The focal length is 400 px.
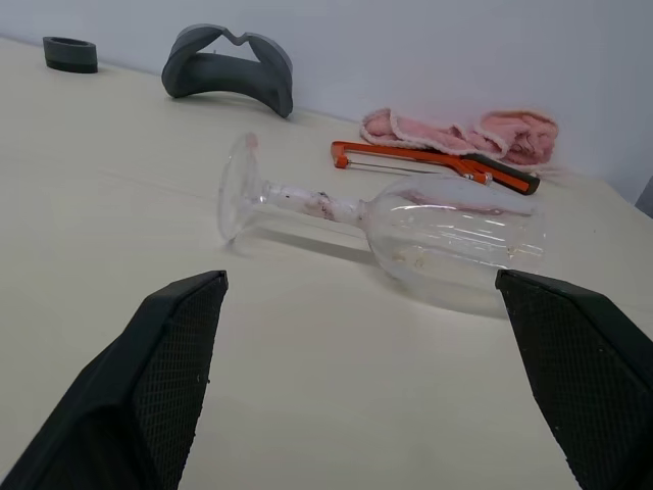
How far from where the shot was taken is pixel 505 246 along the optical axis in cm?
21.4

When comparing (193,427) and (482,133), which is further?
(482,133)

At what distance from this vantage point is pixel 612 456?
0.208 feet

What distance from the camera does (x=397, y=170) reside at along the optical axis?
1.501 ft

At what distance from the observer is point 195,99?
55.6 cm

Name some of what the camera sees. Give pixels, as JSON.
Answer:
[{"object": "glass", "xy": [408, 219]}]

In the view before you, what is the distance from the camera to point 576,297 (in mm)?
76

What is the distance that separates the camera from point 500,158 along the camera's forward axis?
547mm

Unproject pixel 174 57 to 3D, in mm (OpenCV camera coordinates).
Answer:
(-182, -232, 490)

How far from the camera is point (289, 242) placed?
26.7 cm

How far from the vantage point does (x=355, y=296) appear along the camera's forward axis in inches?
9.05

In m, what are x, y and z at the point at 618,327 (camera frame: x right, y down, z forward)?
(0.050, 0.014, 0.068)

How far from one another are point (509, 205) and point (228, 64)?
18.36 inches

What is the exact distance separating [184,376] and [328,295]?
0.156 metres

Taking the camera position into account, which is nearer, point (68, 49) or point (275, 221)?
point (275, 221)

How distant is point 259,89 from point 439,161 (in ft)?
0.879

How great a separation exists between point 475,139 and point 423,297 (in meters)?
0.396

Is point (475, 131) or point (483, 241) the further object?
point (475, 131)
